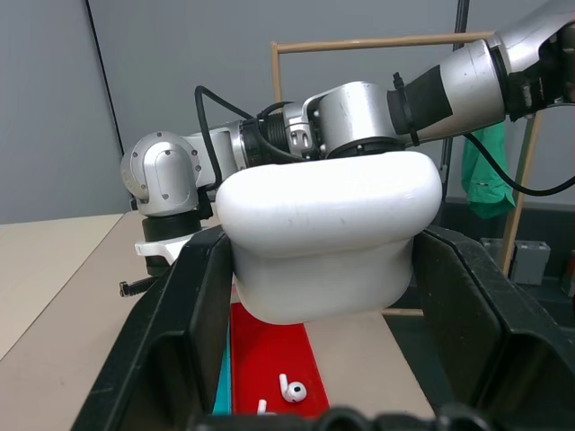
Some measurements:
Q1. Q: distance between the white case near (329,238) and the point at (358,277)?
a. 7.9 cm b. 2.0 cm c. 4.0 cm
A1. b

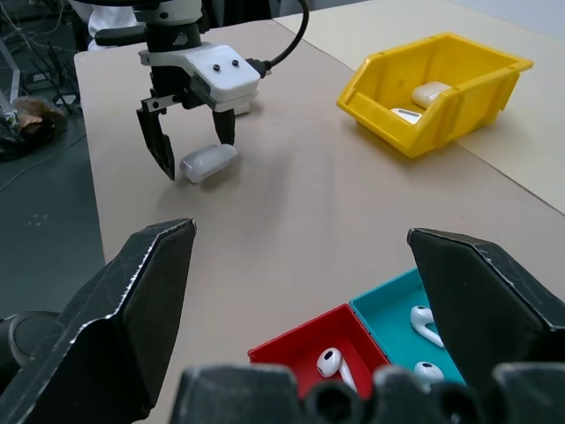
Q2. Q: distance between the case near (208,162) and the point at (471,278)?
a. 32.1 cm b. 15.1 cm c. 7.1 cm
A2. a

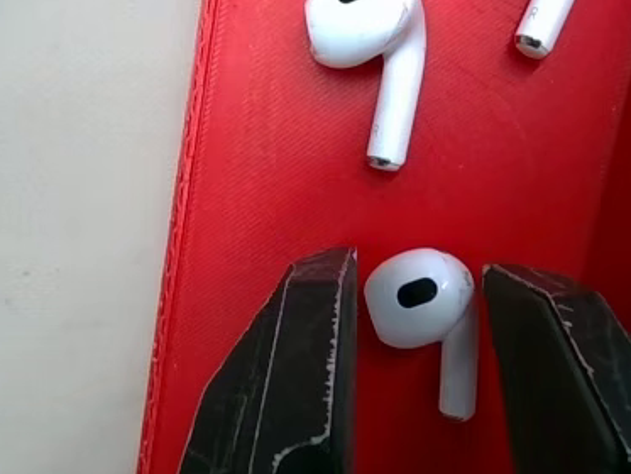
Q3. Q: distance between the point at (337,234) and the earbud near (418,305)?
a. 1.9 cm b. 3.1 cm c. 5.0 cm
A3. a

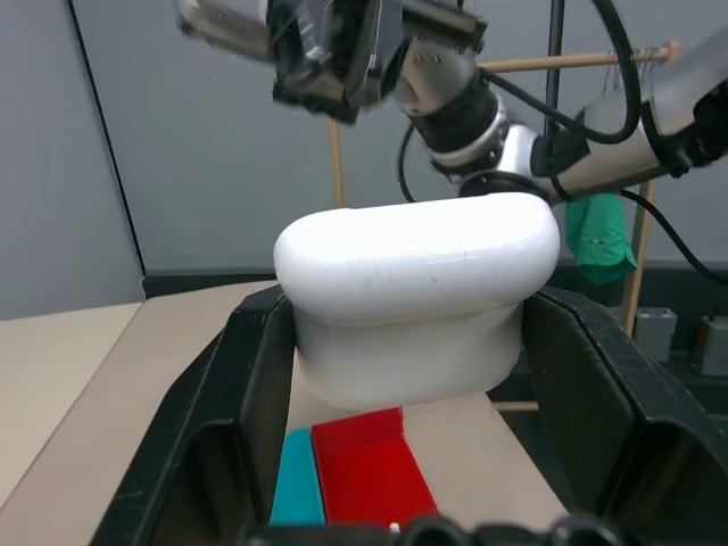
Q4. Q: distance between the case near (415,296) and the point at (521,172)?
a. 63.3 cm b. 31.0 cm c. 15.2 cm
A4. b

